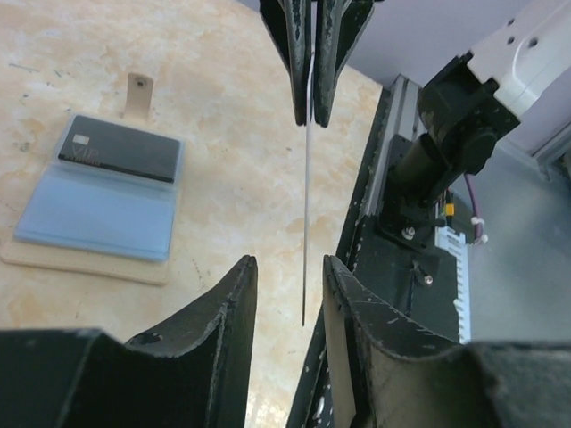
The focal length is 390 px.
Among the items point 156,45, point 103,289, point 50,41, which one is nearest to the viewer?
point 103,289

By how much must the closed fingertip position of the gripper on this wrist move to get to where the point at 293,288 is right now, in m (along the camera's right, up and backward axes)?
(0.005, -0.042, -0.169)

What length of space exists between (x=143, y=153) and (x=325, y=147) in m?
0.217

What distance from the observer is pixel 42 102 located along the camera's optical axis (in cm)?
33.2

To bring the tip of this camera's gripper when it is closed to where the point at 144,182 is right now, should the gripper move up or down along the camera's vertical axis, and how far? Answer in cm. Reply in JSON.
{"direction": "up", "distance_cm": 4.5}

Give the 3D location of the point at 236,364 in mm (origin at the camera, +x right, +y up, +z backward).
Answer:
(-12, -36, -93)

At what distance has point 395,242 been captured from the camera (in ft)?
1.294

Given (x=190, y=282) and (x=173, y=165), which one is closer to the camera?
(x=190, y=282)

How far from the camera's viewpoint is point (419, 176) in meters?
0.424

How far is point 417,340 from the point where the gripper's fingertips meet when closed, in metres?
0.081

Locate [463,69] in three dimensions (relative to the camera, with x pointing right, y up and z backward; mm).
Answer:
(173, 141, -370)

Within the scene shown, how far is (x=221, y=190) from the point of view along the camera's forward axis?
354 millimetres

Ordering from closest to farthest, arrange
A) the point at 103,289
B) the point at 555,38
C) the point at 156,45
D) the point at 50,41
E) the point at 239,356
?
the point at 239,356 → the point at 103,289 → the point at 555,38 → the point at 50,41 → the point at 156,45

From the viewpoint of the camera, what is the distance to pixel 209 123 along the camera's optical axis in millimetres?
404

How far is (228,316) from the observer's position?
8.9 cm

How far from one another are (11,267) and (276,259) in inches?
7.35

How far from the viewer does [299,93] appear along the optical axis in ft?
0.443

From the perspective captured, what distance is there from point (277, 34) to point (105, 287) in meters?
0.194

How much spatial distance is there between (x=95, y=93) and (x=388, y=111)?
405mm

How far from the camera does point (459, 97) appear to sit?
362mm

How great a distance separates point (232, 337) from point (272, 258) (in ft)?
0.800

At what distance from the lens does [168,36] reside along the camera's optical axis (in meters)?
0.476

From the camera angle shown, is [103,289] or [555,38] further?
[555,38]

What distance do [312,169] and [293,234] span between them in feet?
0.324

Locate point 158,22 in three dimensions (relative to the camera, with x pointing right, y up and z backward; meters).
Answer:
(-0.161, 0.242, -0.485)

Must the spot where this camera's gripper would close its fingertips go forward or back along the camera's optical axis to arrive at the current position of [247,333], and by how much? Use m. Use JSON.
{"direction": "back", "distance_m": 0.040}

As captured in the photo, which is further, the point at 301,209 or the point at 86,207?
the point at 301,209
